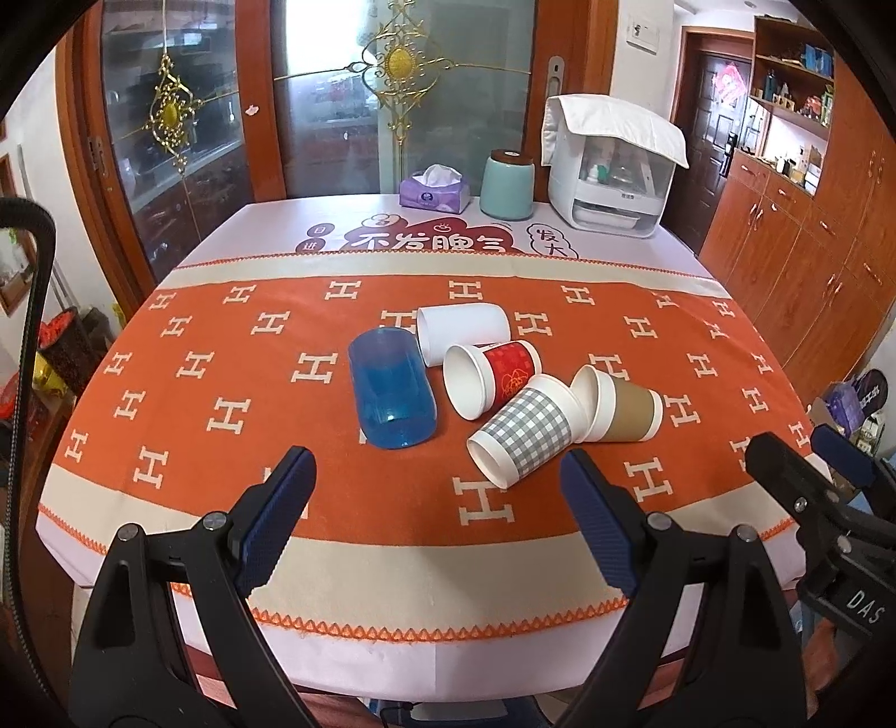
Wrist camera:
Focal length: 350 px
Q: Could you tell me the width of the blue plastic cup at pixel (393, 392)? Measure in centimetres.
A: About 6.7 centimeters, judging by the image.
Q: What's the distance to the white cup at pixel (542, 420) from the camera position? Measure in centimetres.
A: 26.7 centimeters, roughly.
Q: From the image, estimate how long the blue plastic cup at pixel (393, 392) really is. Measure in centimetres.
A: Probably 11.7 centimeters.
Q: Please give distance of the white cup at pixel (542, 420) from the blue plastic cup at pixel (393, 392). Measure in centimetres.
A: That's roughly 12.8 centimeters.
